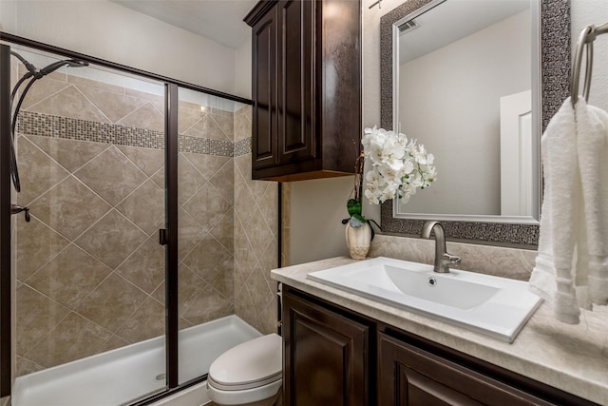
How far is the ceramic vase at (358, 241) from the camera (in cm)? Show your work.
Endpoints: (362, 224), (362, 259)
Physical size ≈ 15.6 cm
Size in pixels = 259 - 224 = 35 px
Focal length ≈ 270 px
Distance from the camera = focal length * physical size / size in pixels = 270 * 15.6 / 35 = 120.3 cm
